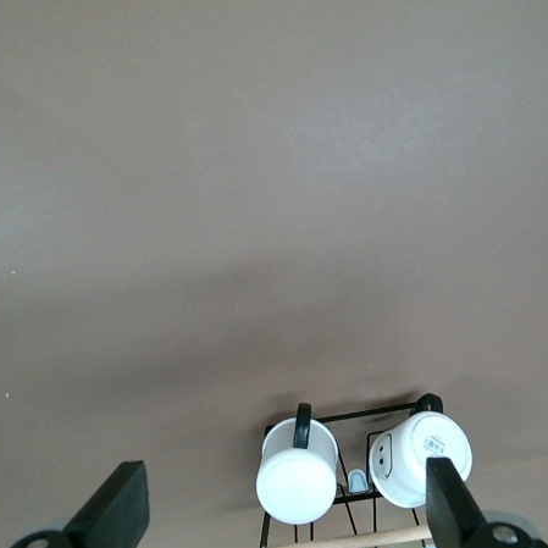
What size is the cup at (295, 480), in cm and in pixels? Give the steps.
Actual span ≈ 12.7 cm
Edge pixels: (294, 524), (299, 404)
Apparent span = sqrt((299 - 294)^2 + (524 - 404)^2) = 120 px
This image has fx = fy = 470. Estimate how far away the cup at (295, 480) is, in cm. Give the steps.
Distance = focal length * actual span / apparent span = 470 * 12.7 / 120 = 49.7 cm
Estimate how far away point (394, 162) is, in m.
0.572
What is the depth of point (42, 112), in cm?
55.9
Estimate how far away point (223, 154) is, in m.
0.570
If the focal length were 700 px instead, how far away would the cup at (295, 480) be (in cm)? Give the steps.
Distance = focal length * actual span / apparent span = 700 * 12.7 / 120 = 74.1 cm
